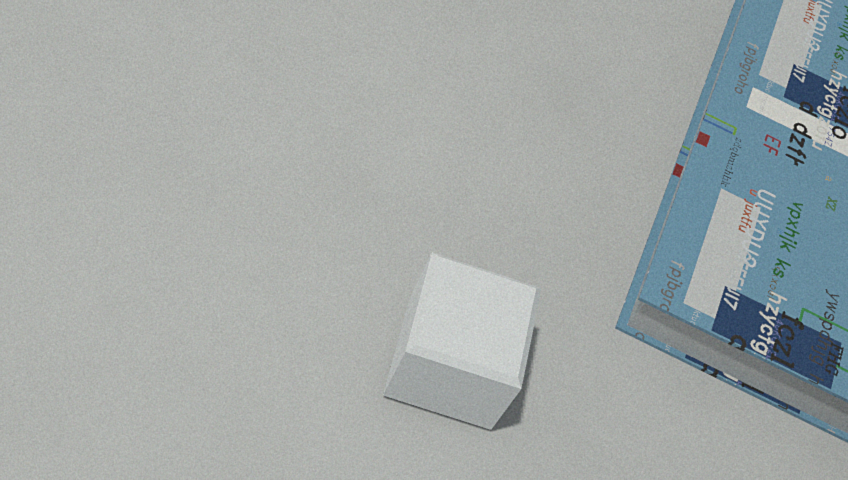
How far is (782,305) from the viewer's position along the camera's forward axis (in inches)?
9.94

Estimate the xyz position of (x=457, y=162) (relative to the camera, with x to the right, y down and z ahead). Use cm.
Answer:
(0.7, -1.7, 26.9)

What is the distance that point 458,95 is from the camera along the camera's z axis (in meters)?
0.279

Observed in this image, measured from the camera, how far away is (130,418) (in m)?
0.221

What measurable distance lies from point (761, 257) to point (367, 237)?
0.275 feet

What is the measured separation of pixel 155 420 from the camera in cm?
22.2

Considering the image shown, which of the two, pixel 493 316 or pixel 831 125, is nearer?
pixel 493 316

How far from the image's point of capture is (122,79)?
25.9 cm

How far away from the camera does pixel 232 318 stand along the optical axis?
237 mm

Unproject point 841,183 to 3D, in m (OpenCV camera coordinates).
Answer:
(0.095, -0.013, 0.274)

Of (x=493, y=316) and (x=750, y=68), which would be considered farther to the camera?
(x=750, y=68)

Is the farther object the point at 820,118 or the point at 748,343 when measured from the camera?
the point at 820,118

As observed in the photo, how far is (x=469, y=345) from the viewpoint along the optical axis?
22.0cm

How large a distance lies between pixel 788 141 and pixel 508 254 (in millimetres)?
72

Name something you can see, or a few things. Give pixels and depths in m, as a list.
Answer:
- cube (463, 342): 0.220 m

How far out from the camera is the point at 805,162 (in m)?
0.275

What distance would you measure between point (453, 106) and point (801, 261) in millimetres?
84
